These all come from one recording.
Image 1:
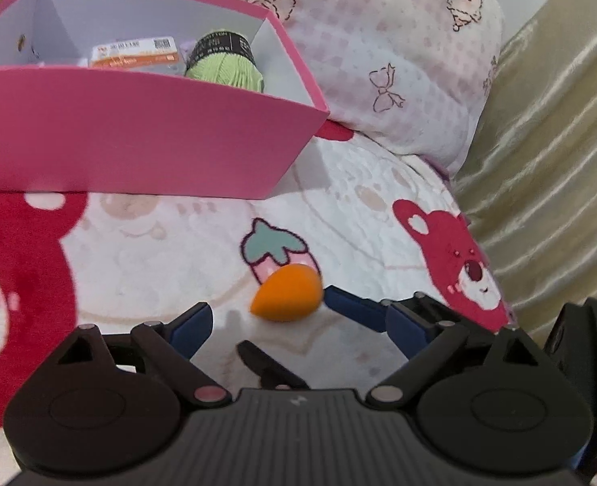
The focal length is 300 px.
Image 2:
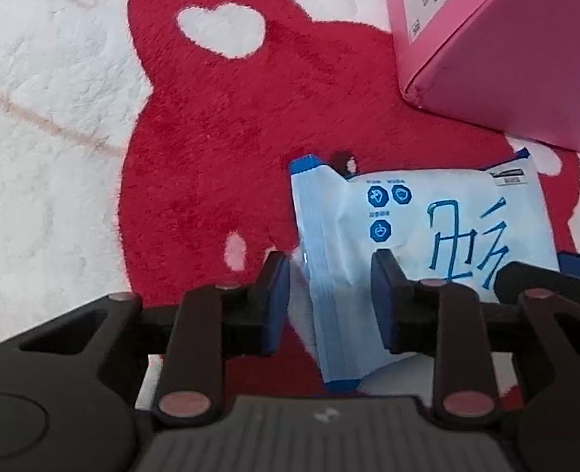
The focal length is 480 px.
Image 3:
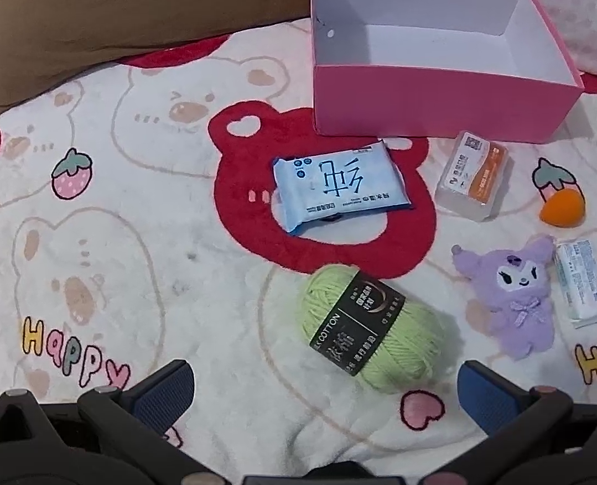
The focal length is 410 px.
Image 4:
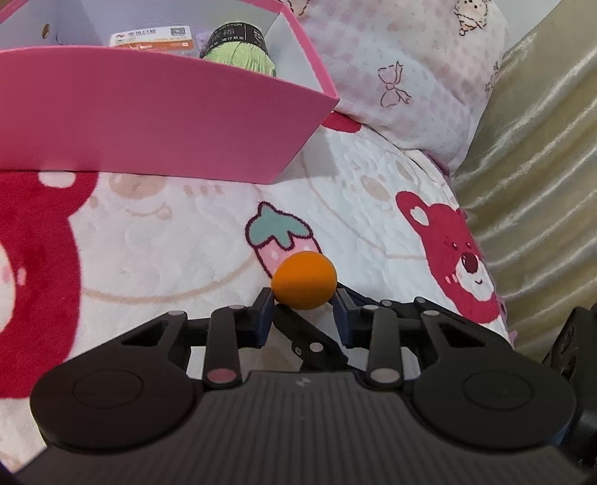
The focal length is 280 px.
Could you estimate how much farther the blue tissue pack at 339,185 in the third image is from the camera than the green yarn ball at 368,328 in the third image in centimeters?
About 10.2 centimeters
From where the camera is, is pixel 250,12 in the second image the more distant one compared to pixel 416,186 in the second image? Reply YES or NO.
YES
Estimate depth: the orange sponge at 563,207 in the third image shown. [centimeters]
About 37.0 centimeters
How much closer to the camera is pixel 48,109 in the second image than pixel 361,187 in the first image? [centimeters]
20.2 centimeters
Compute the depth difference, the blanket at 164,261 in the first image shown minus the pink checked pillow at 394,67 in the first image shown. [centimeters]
About -17.1 centimeters
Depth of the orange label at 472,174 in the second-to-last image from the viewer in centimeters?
About 38.9 centimeters
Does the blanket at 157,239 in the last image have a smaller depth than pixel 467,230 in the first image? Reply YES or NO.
YES
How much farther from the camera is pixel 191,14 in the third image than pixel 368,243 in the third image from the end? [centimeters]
32.5 centimeters
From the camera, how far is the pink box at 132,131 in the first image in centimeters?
About 15.6 centimeters
